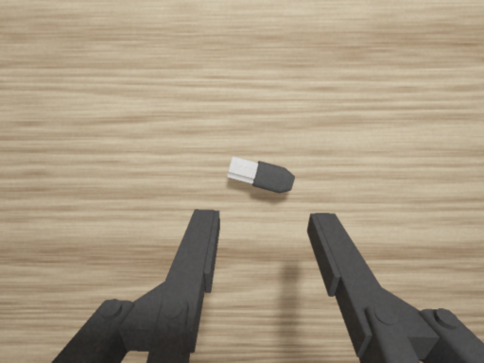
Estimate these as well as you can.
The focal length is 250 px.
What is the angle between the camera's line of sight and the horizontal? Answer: approx. 81°
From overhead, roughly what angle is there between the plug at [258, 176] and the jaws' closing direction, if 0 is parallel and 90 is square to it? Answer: approx. 13°
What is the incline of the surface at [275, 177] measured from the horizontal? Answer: approx. 1°
